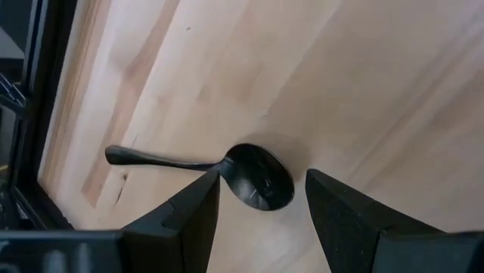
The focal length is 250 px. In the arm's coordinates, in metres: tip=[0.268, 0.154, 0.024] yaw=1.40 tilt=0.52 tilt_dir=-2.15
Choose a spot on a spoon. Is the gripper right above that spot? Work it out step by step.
Spoon: pixel (257, 176)
Where the gripper would land: (290, 162)
Error right in the image: about -0.016 m
Error up in the image: about -0.007 m
Image right, in the arm's axes = (cos(yaw), sin(yaw)) = (cos(1.40), sin(1.40)) = (0.170, 0.985)
Image up, in the arm's axes = (-sin(yaw), cos(yaw)) = (-0.985, 0.170)
Move = error right * image right + error up * image up = -0.016 * (0.170, 0.985) + (-0.007) * (-0.985, 0.170) = (0.004, -0.017) m
Target = tip + move = (0.268, 0.154) + (0.004, -0.017) = (0.272, 0.137) m
Length of the move = sqrt(0.004^2 + (-0.017)^2) = 0.017 m
Lined up (within 0.02 m)? 0.017 < 0.02, so yes
